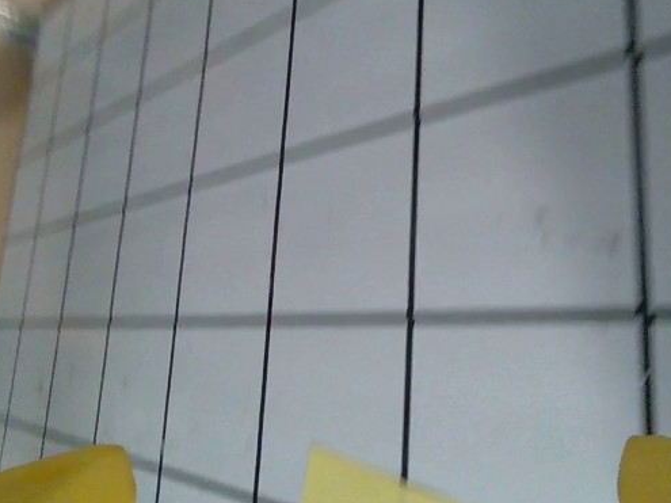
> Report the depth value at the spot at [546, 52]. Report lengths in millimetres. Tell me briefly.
Approximately 226 mm.
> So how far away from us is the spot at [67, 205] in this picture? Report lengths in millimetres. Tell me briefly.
Looks like 554 mm.
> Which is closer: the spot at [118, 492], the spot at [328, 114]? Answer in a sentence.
Pretty sure it's the spot at [118, 492].
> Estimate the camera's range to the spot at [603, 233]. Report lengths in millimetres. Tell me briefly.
About 196 mm from the camera.
